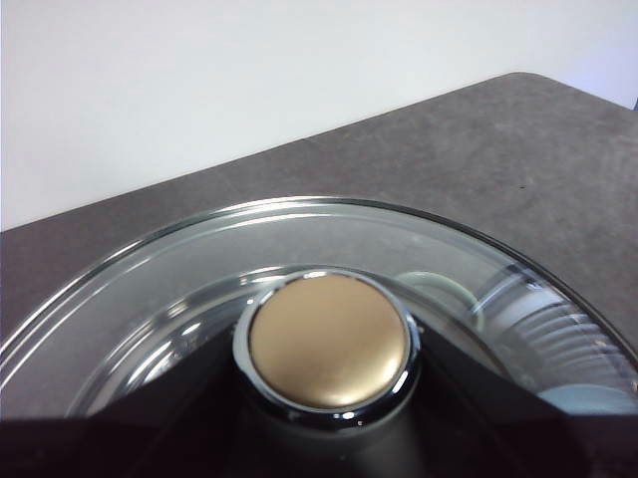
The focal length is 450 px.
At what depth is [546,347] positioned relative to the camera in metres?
0.162

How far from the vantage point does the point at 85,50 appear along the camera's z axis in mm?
516

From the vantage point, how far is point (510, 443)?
0.076 m

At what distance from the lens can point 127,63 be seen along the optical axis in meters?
0.546

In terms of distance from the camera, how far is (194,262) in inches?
7.32

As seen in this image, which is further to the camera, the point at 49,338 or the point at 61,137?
the point at 61,137

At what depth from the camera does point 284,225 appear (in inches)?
7.80

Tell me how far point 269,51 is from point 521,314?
565 millimetres

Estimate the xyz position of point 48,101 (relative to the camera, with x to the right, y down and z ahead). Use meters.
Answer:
(-0.321, -0.160, 0.524)

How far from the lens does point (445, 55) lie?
0.809 metres

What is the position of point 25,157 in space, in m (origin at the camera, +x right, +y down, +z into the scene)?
(-0.360, -0.098, 0.544)

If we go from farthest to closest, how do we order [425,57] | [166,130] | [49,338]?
[425,57] → [166,130] → [49,338]

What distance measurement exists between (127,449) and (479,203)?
58.3 cm

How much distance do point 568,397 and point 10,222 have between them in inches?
25.46

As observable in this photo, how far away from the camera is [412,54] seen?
0.768 metres

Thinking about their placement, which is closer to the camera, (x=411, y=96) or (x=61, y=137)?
(x=61, y=137)

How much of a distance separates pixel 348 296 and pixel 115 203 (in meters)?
0.591

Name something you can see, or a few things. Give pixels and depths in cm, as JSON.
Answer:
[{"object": "knob", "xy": [330, 344], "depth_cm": 9.7}]
